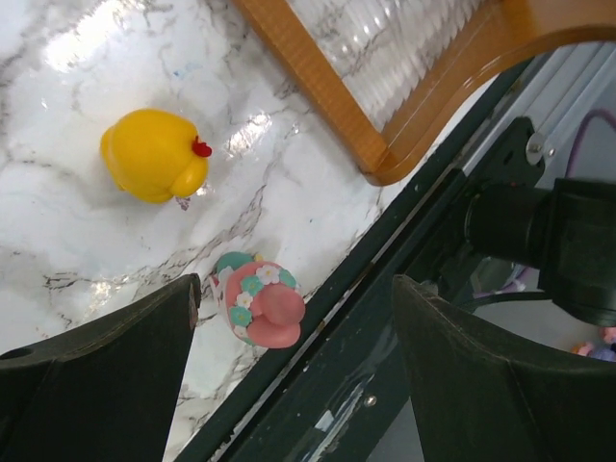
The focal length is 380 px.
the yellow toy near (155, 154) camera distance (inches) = 5.5
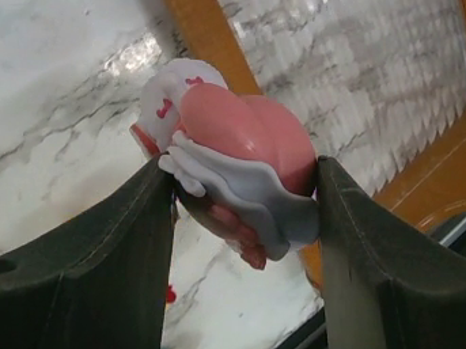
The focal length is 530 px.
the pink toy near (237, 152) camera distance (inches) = 4.8
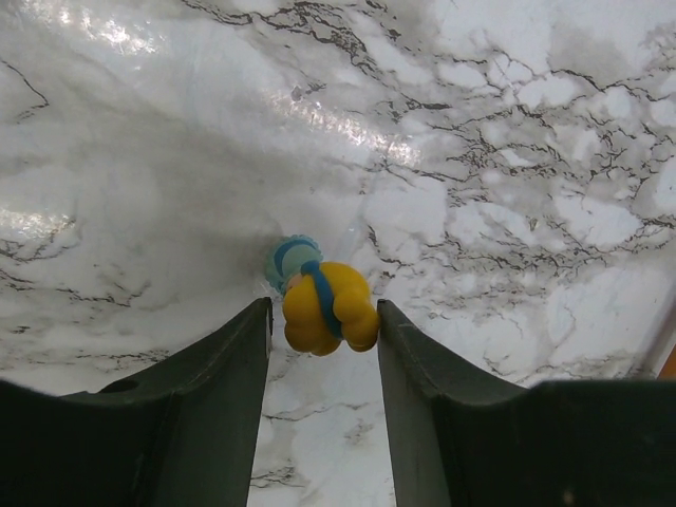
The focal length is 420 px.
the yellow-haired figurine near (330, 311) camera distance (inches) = 5.0
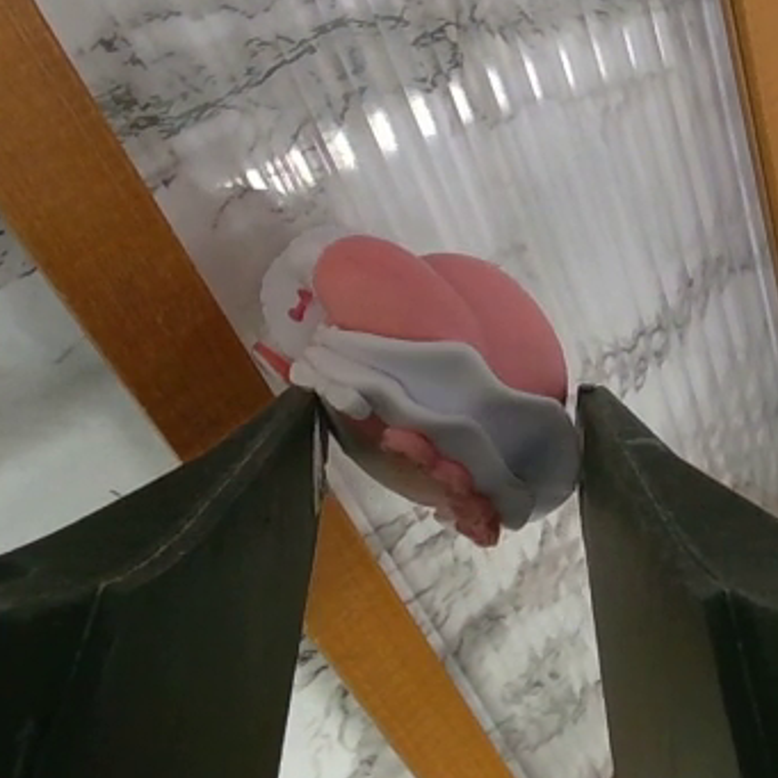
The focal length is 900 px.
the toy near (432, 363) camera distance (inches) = 4.8
